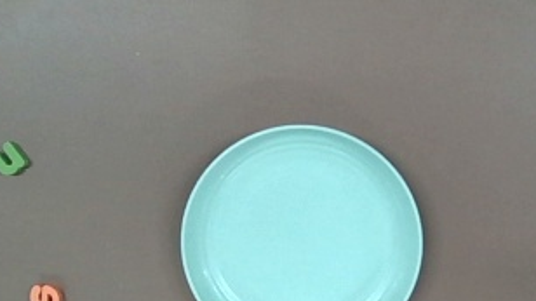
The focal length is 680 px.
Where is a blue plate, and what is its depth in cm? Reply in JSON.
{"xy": [303, 221], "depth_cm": 57.2}
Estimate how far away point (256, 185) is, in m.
0.57
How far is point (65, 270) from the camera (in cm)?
58.6
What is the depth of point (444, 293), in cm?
58.4
